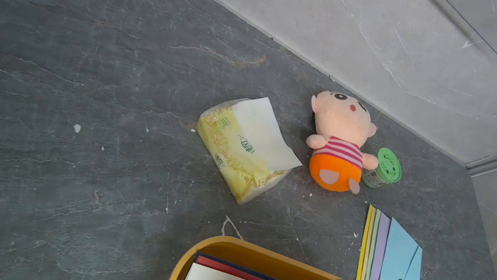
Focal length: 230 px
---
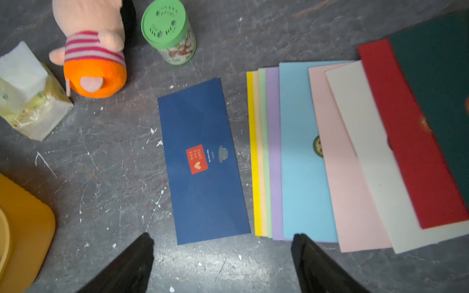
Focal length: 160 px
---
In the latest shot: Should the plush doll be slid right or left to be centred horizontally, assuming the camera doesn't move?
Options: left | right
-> right
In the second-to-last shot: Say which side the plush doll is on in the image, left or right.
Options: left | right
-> right
